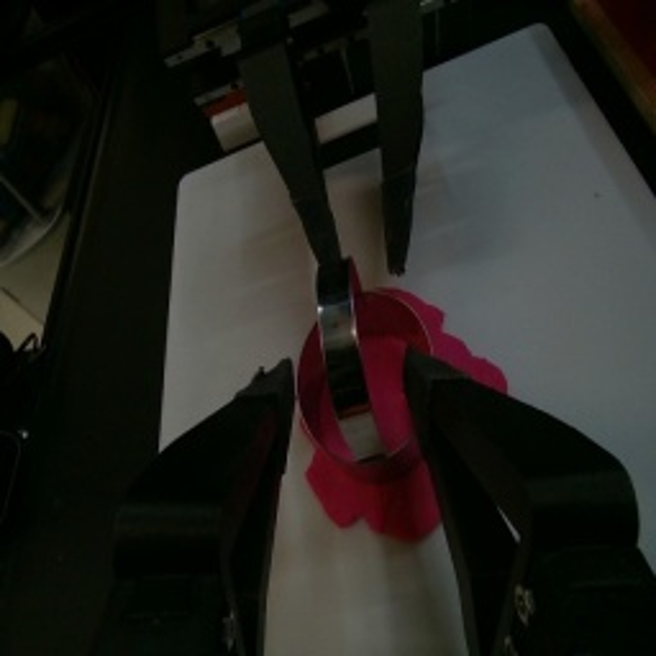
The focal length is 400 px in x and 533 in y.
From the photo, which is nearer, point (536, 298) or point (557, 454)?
point (557, 454)

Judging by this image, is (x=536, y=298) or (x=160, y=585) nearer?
(x=160, y=585)

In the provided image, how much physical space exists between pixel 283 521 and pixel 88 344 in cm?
18.6

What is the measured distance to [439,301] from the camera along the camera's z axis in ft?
0.728

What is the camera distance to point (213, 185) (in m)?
0.316

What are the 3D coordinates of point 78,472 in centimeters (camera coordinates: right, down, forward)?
(-15.4, 6.7, 24.6)

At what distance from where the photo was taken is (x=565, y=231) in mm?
218

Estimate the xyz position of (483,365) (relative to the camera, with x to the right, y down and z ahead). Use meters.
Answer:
(0.077, 0.014, 0.199)

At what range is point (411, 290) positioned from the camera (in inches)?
9.03

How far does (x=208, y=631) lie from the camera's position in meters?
0.065

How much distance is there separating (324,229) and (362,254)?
6.3cm

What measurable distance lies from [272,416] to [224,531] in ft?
0.130

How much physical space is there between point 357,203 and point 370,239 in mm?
26

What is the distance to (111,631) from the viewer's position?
0.213ft

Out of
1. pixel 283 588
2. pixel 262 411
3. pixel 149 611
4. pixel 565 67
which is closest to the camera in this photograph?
pixel 149 611

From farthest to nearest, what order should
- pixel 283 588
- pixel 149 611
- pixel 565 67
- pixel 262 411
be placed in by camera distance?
pixel 565 67 → pixel 283 588 → pixel 262 411 → pixel 149 611

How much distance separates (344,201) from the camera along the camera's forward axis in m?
0.271

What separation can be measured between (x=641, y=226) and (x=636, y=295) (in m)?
0.034

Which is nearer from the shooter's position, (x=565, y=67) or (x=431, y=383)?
(x=431, y=383)

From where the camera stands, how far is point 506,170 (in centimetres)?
24.4

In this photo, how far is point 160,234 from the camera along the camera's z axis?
31.3cm

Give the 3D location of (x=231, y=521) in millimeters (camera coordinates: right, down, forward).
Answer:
(-18, 27, 76)

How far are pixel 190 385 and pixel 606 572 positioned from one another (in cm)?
22.2
